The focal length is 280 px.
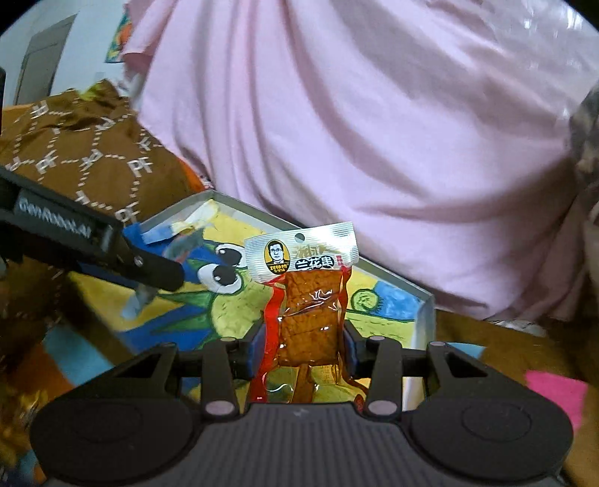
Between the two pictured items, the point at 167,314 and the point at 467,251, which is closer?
the point at 167,314

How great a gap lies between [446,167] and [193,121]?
385 mm

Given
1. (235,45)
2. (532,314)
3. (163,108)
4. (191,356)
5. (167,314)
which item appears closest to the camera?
(191,356)

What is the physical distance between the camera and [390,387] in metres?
0.063

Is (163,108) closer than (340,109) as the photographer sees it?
No

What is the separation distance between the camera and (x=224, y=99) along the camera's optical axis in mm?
346

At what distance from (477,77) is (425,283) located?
0.999 ft

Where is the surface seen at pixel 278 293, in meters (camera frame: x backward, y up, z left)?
(-0.153, -0.019, 0.013)

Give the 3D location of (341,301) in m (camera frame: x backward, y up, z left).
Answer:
(-0.149, -0.022, -0.022)

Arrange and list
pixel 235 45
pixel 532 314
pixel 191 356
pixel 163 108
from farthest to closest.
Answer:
pixel 163 108 → pixel 235 45 → pixel 532 314 → pixel 191 356

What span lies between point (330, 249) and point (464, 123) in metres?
0.312

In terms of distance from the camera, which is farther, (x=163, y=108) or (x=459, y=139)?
(x=163, y=108)

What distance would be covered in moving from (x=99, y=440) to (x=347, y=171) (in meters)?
0.369

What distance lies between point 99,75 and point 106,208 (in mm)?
657

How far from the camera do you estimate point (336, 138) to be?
13.84 inches

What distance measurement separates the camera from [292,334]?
0.430 ft

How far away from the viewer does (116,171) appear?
265mm

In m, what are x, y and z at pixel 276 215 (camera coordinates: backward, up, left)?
(-0.386, 0.063, 0.036)

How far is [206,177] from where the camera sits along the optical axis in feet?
1.305

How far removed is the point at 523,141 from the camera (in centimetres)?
27.8

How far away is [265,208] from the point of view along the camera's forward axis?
391mm

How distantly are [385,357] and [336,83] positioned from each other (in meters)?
0.369

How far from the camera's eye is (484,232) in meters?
0.332
